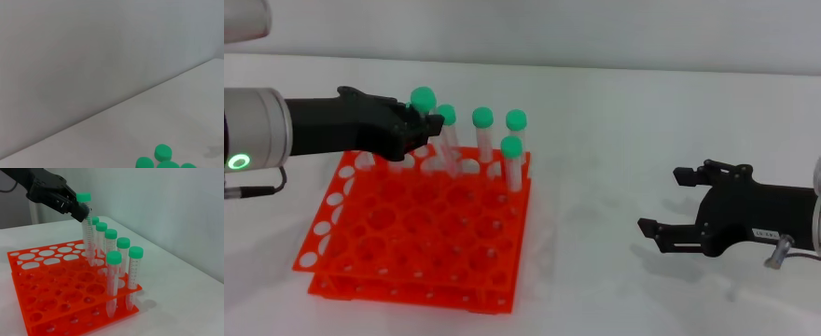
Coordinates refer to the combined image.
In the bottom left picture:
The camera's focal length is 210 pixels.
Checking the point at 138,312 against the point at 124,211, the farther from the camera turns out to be the point at 124,211.
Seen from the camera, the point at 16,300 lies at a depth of 40 centimetres.
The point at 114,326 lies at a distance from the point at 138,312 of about 6 centimetres.
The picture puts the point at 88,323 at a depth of 35 centimetres.
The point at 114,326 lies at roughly 36 centimetres from the camera.
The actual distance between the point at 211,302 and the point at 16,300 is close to 38 centimetres.
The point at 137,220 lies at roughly 69 centimetres from the camera.
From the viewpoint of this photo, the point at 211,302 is 43 centimetres away.
